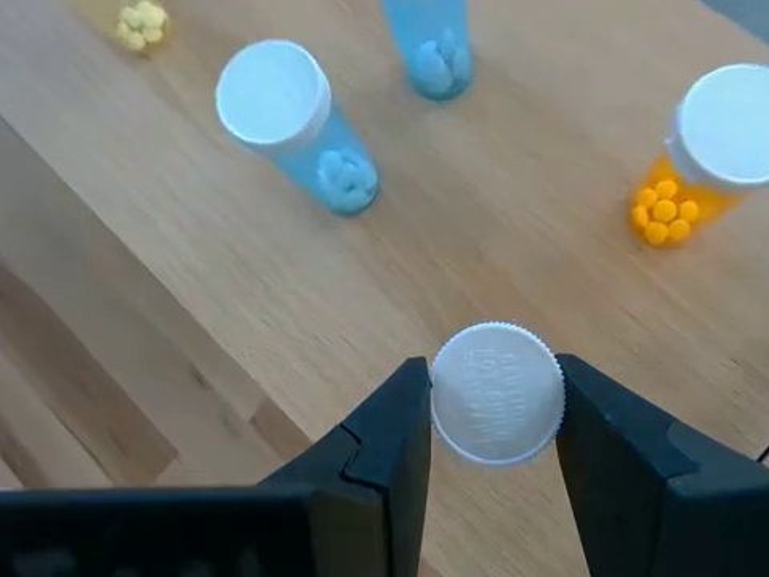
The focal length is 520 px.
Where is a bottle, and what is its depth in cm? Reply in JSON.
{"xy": [744, 127], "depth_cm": 10.2}
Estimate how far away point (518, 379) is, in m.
0.10
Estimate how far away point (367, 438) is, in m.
0.07
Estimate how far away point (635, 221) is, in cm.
16.2
